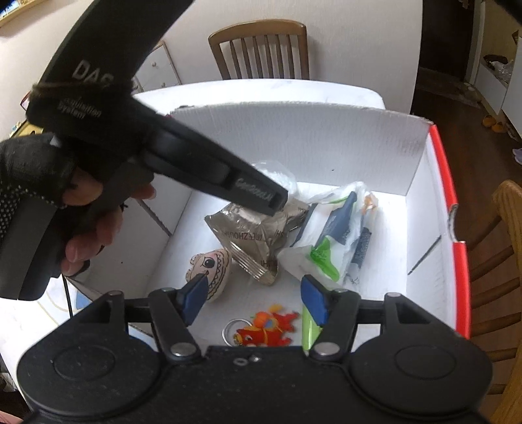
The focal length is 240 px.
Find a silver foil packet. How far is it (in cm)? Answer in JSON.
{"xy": [253, 236], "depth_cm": 22.4}
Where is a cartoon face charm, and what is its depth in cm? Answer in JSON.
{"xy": [212, 264], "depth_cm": 21.9}
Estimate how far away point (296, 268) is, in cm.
19.5
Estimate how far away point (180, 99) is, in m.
0.501
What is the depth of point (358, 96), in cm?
38.2
